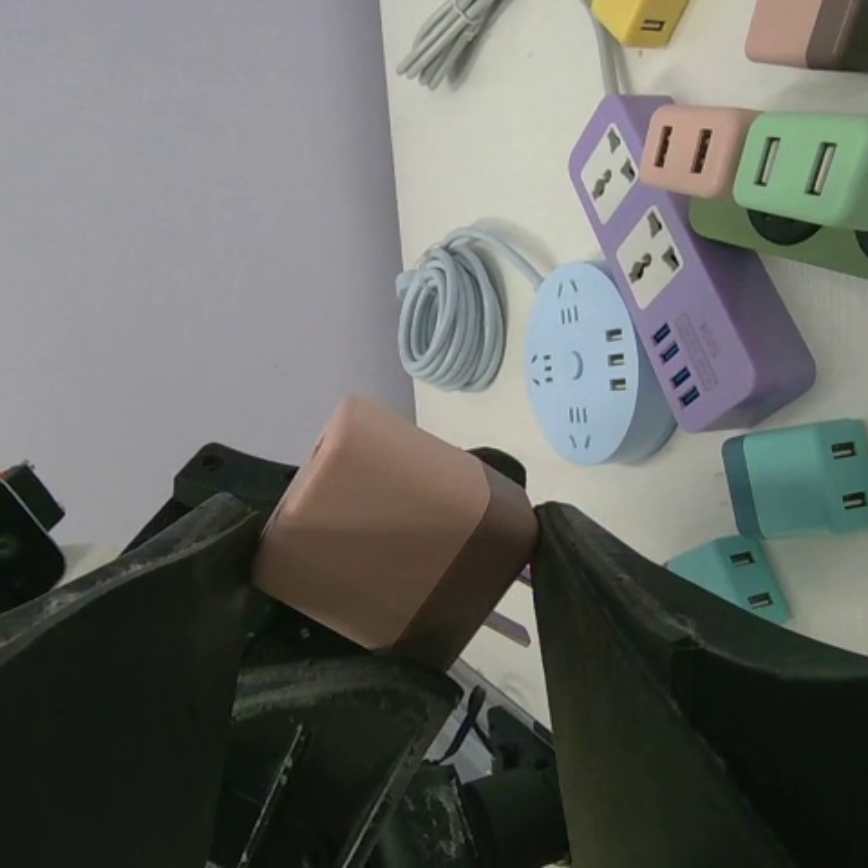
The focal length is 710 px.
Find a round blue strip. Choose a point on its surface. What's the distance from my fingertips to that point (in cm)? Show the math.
Where the fingertips would meet: at (393, 517), depth ≈ 14.9 cm
Round blue strip: at (601, 362), depth ≈ 35.2 cm
Ahead = object depth − fingertip depth = 35.2 − 14.9 = 20.3 cm
Right of the fingertips ≈ 10.0 cm
Down from the fingertips ≈ -5.1 cm
Straight-line distance = √(ahead² + right² + down²) = √(20.3² + 10.0² + (-5.1)²) = 23.2 cm
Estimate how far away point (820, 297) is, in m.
0.266
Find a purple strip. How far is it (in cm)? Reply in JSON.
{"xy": [700, 308], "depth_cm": 28.4}
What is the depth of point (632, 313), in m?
0.325
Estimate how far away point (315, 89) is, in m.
0.716
